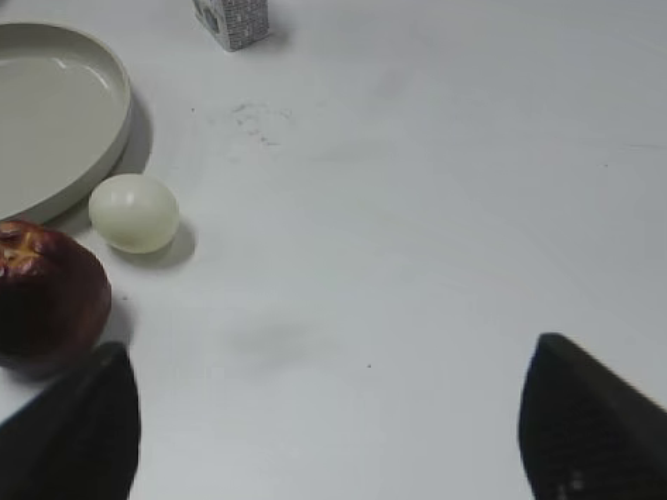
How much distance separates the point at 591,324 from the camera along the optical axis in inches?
13.70

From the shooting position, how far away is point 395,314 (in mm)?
363

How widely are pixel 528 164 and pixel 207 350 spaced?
21.9 cm

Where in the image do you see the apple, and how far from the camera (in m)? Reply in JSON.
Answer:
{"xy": [34, 295], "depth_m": 0.312}

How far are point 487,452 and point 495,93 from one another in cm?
24.9

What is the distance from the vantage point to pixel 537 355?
0.112 m

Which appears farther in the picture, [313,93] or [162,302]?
[313,93]

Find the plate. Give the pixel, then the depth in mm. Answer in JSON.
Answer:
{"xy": [99, 150], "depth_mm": 452}

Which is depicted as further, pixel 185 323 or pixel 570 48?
pixel 570 48

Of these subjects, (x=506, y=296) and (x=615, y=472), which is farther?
(x=506, y=296)

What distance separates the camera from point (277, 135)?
45.6cm

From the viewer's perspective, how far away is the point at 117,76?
0.473m

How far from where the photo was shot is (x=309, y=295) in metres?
0.375

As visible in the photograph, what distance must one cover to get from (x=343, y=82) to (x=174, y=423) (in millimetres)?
263

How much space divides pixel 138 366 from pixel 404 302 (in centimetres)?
14.2

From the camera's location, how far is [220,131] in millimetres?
463

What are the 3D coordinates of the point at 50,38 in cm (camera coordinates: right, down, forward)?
(-20.3, -15.2, 50.2)

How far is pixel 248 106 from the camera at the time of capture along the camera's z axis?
47.7 centimetres

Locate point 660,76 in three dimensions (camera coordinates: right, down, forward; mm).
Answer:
(215, -114, 457)
